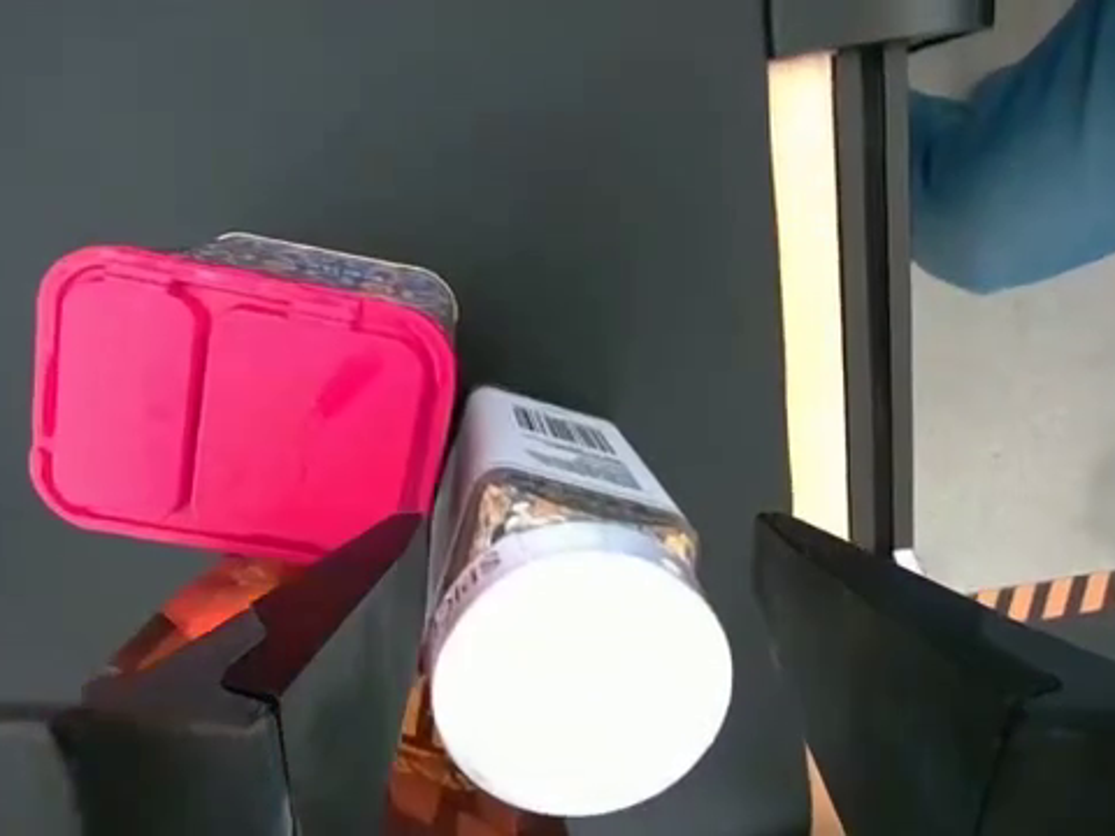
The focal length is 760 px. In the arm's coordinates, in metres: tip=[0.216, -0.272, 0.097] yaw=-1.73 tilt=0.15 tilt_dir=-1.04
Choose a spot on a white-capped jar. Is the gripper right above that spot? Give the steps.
White-capped jar: at (579, 651)
Where the gripper would land: (584, 557)
Error right in the picture ≈ -0.004 m
Error up in the picture ≈ -0.006 m
Picture right, in the arm's axes = (cos(yaw), sin(yaw)) = (cos(-1.73), sin(-1.73)) = (-0.159, -0.987)
Picture up, in the arm's axes = (-sin(yaw), cos(yaw)) = (0.987, -0.159)
Move = error right × picture right + error up × picture up = -0.004 × (-0.159, -0.987) + (-0.006) × (0.987, -0.159) = (-0.005, 0.005) m
Goal = tip + move = (0.216, -0.272) + (-0.005, 0.005) = (0.211, -0.267) m
Length of the move = √((-0.005)² + 0.005²) = 0.007 m
Lined up (within 0.02 m)? 0.007 < 0.02, so yes
